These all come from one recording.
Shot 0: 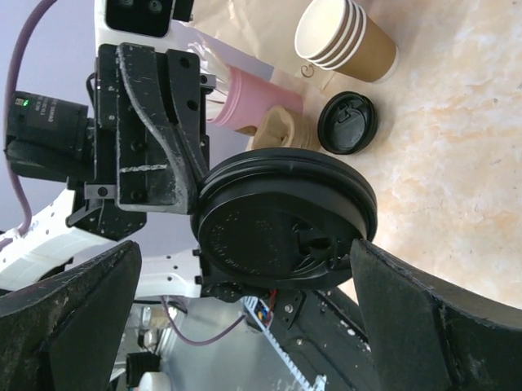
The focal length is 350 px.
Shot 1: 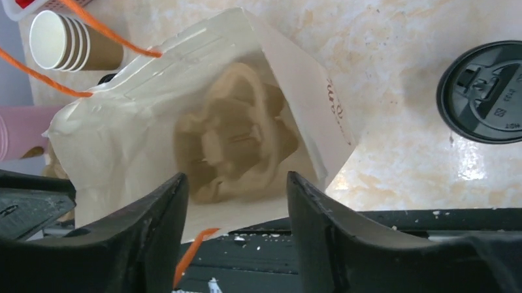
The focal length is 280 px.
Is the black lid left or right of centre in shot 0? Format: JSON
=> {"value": "right"}
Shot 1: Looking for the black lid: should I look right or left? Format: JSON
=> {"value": "right"}
